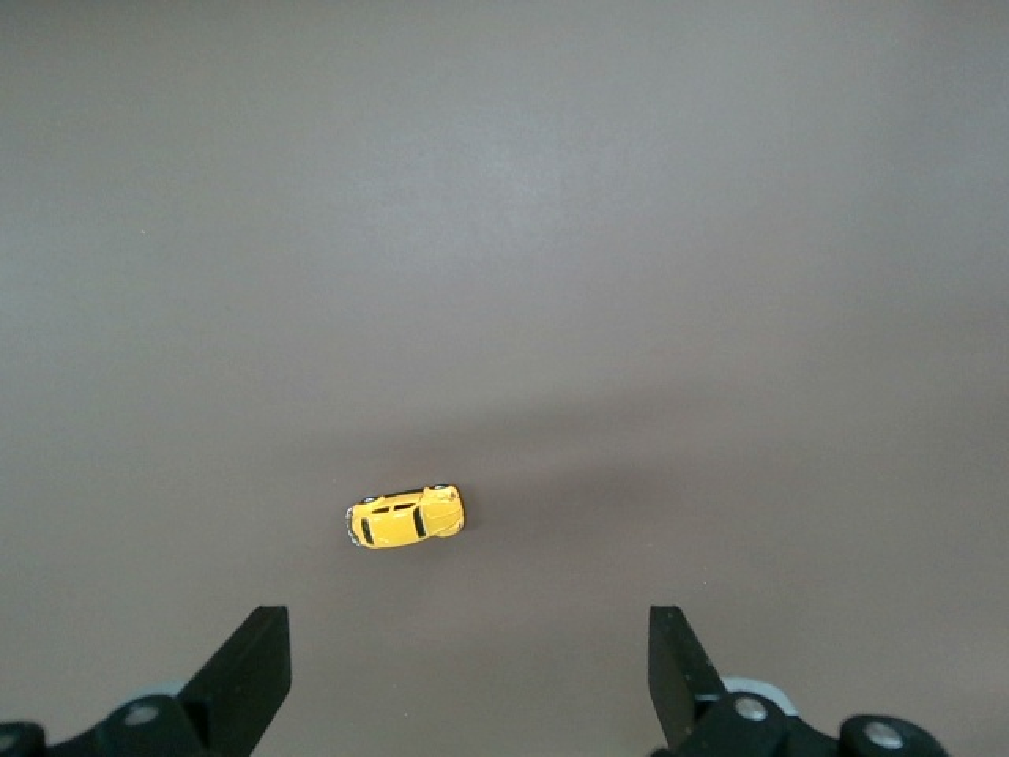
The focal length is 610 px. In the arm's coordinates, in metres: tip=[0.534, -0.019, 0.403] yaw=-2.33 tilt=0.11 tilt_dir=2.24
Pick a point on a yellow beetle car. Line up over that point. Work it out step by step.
Yellow beetle car: pixel (404, 516)
Spot straight below the gripper: (505, 365)
Gap right in the image ≈ -0.095 m
Gap up in the image ≈ -0.133 m
Image right, in the arm's axes = (cos(yaw), sin(yaw)) = (cos(-2.33), sin(-2.33)) = (-0.688, -0.725)
Image up, in the arm's axes = (-sin(yaw), cos(yaw)) = (0.725, -0.688)
Move = gap right × image right + gap up × image up = -0.095 × (-0.688, -0.725) + (-0.133) × (0.725, -0.688) = (-0.031, 0.160) m
Target = tip + move = (0.534, -0.019) + (-0.031, 0.160) = (0.503, 0.141) m
Distance to move = √((-0.031)² + 0.160²) = 0.163 m
Lined up before moving (within 0.02 m)? 0.163 ≥ 0.02, so no
